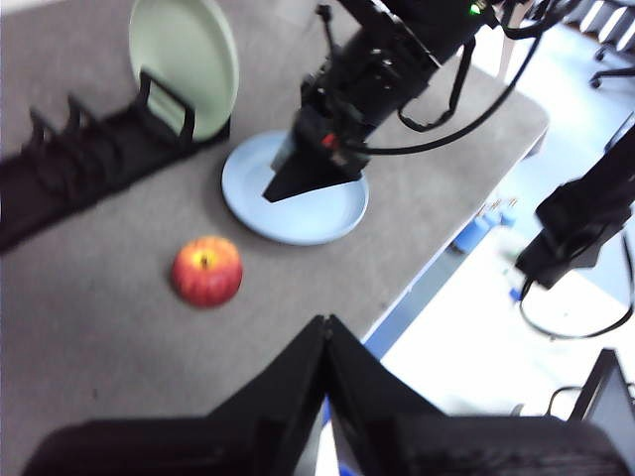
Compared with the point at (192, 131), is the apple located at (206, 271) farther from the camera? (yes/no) No
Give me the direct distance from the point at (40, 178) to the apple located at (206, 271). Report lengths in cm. 24.1 cm
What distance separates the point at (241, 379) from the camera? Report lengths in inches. 18.4 in
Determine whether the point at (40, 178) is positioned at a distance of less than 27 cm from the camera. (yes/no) No
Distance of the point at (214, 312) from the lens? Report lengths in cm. 50.4 cm
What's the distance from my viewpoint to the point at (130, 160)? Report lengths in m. 0.584 m
